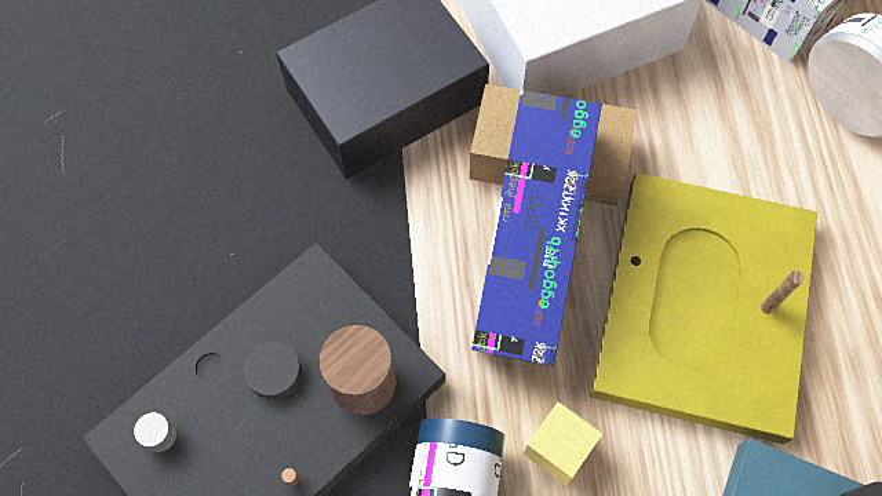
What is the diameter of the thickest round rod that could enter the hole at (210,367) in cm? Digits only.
1.9

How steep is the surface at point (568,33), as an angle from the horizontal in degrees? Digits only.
0

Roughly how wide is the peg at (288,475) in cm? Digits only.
0.8

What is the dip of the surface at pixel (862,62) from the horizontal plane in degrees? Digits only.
90

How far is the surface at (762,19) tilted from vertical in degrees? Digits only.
0

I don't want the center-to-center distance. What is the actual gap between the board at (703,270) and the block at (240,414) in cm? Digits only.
9.5

